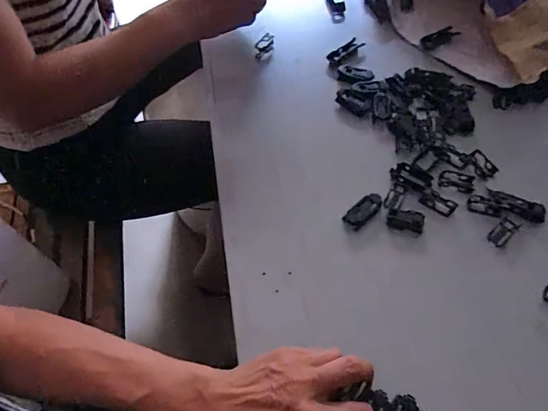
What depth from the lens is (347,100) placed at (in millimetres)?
551

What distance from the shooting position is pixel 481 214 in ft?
1.549

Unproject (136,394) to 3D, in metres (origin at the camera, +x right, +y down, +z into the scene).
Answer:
(-0.109, 0.149, 0.327)

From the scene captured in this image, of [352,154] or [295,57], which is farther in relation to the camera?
[295,57]

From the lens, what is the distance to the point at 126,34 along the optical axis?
475 mm

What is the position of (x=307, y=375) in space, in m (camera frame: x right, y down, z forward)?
(0.026, 0.129, 0.315)

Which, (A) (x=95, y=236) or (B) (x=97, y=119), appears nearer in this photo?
(B) (x=97, y=119)

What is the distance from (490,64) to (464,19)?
0.087m

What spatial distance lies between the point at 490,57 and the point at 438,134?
0.158m

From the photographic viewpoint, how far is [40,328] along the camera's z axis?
0.335 m

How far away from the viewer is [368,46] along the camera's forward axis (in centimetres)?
62.1

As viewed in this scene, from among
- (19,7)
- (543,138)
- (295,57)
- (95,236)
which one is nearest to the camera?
(19,7)

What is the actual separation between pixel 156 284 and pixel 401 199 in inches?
27.57

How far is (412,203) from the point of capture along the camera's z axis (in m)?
0.475

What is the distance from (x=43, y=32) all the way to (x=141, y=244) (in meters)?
0.562

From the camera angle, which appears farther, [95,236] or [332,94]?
[95,236]

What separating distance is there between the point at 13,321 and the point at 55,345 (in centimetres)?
4.0

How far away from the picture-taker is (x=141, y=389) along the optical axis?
0.327 metres

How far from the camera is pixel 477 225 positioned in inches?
18.30

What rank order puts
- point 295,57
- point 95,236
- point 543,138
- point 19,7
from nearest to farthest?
point 19,7 < point 543,138 < point 295,57 < point 95,236

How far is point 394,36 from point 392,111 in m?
0.174

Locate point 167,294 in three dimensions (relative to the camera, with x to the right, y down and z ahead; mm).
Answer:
(-257, 213, 994)

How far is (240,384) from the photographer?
32.7 cm
